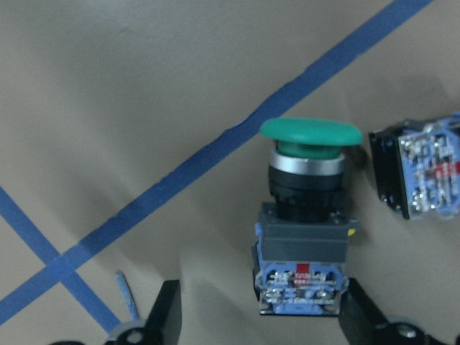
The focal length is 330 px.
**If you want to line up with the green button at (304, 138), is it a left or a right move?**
Right.

